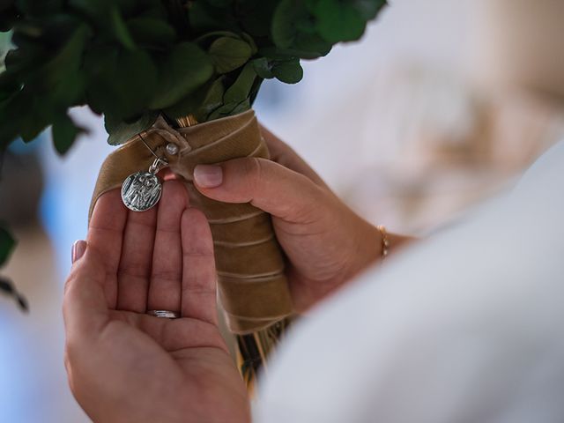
> please estimate depth for the silver pin at (144,186)
A) 0.469 m B) 0.724 m C) 0.304 m
A
> distance from the beige ribbon wrap at (227,221) to the silver pin at (144,186)?
A) 0.029 m B) 0.016 m C) 0.052 m D) 0.009 m
C
> narrower than 0.03 m, the silver pin at (144,186)?
A) Yes B) No
A
> I need the length of the silver pin at (144,186).
A) 0.029 m B) 0.013 m
A
